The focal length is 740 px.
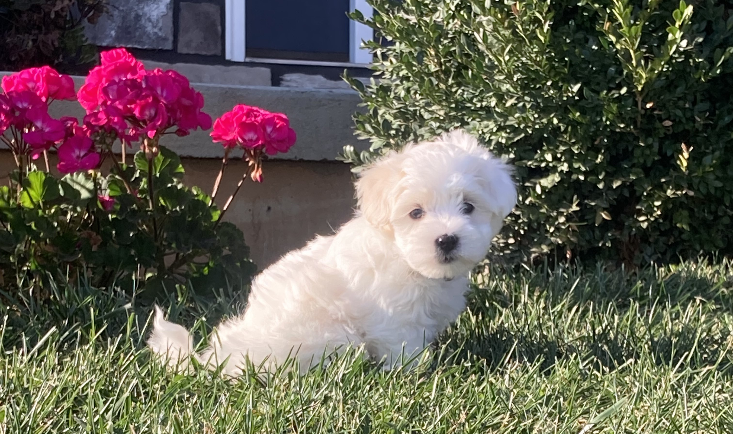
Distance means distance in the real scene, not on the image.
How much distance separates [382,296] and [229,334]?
62 centimetres

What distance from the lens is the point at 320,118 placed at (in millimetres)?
5434

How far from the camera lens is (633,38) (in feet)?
13.2

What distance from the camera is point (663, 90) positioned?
4246mm

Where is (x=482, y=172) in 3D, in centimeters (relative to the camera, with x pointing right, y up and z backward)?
(44, 17, -279)

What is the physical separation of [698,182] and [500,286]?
1.36 m

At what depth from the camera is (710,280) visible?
4344mm

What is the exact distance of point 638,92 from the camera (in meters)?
4.18

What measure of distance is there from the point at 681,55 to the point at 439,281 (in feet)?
7.40

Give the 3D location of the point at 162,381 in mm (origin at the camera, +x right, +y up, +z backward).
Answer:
(-716, -579, -2598)

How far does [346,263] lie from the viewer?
113 inches

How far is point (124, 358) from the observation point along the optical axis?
275 centimetres

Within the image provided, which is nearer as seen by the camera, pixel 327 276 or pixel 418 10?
pixel 327 276

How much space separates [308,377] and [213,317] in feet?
4.13

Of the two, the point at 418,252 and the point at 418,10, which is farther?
the point at 418,10

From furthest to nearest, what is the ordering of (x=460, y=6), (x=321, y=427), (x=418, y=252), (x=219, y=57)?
(x=219, y=57)
(x=460, y=6)
(x=418, y=252)
(x=321, y=427)

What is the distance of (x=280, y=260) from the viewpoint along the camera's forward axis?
10.3 ft

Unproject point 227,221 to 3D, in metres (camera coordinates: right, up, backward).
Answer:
(-0.82, -0.03, -4.35)

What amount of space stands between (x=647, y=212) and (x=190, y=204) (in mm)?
2710

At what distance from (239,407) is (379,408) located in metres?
0.45

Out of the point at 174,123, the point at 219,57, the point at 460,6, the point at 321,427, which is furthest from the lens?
the point at 219,57

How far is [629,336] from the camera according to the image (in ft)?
10.8

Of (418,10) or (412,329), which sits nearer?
(412,329)
